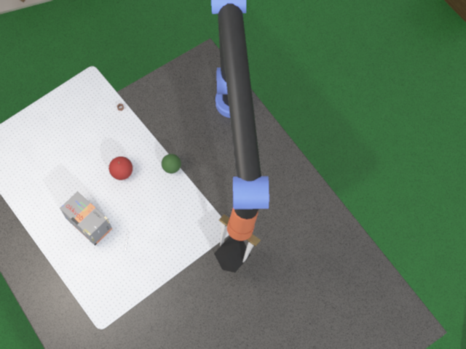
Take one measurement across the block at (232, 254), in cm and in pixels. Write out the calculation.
Real span ≈ 7.4 cm
Endpoints: (221, 245), (242, 263)
Span in pixels = √((242 - 221)² + (263 - 245)²) = 28 px
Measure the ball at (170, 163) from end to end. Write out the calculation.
Real span ≈ 5.5 cm
Endpoints: (164, 170), (178, 156)
Span in pixels = √((178 - 164)² + (170 - 156)²) = 20 px
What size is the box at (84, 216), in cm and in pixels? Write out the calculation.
Real span ≈ 14.0 cm
Endpoints: (67, 200), (105, 235)
Span in pixels = √((105 - 67)² + (235 - 200)²) = 52 px
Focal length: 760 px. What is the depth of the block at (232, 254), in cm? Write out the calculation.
Depth = focal length × real span / span in pixels = 760 × 7.4 / 28 = 200.9 cm
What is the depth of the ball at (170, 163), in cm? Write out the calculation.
Depth = focal length × real span / span in pixels = 760 × 5.5 / 20 = 209.0 cm
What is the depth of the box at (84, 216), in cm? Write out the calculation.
Depth = focal length × real span / span in pixels = 760 × 14.0 / 52 = 204.6 cm
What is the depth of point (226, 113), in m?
2.205
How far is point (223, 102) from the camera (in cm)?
221.2
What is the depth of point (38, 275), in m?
2.042
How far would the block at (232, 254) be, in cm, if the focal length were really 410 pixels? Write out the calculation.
Depth = focal length × real span / span in pixels = 410 × 7.4 / 28 = 108.4 cm
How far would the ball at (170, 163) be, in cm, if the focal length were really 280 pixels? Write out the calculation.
Depth = focal length × real span / span in pixels = 280 × 5.5 / 20 = 77.0 cm
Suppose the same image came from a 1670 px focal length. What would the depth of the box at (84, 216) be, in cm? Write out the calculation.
Depth = focal length × real span / span in pixels = 1670 × 14.0 / 52 = 449.6 cm
